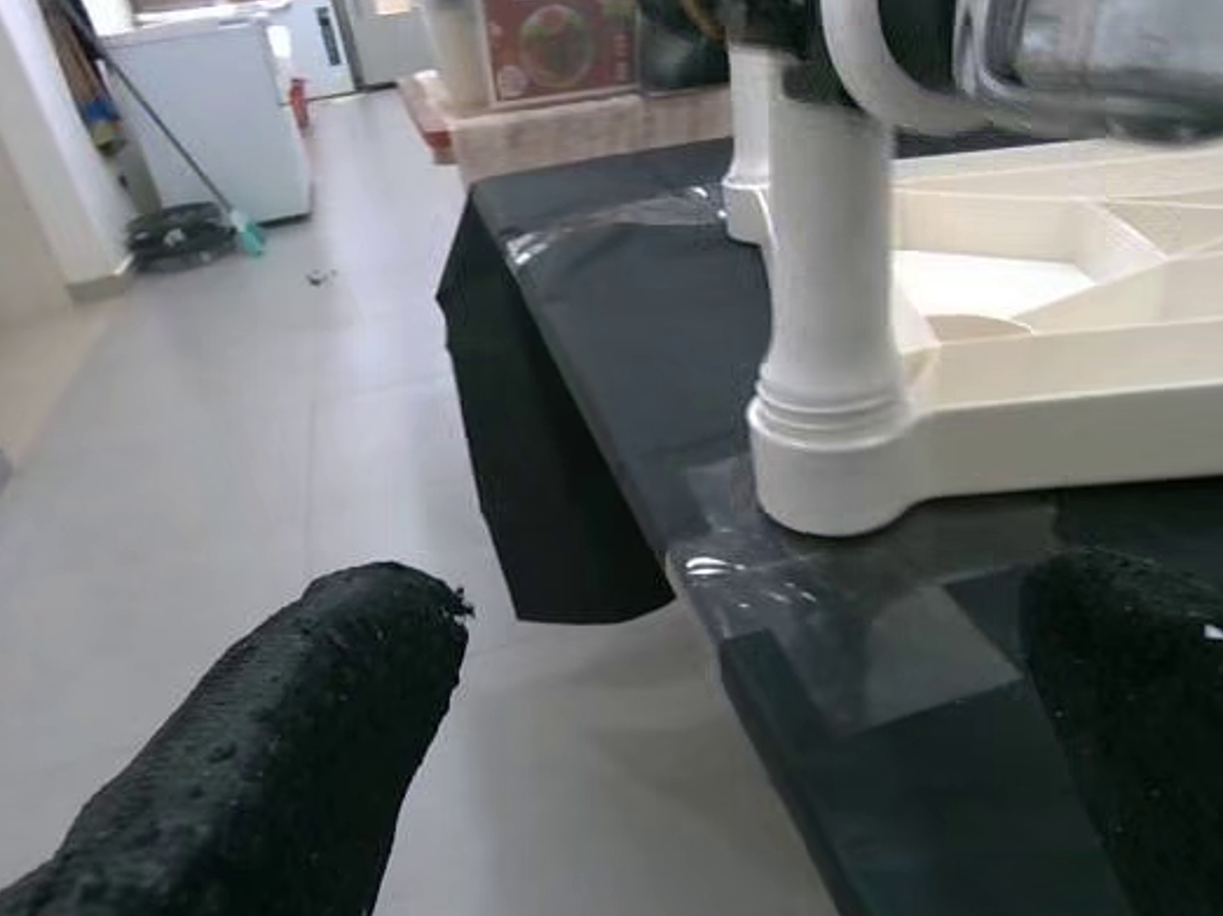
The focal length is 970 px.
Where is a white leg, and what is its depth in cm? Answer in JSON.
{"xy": [830, 418], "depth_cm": 27.6}
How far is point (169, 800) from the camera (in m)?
0.062
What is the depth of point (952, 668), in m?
0.250
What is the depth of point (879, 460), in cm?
28.4
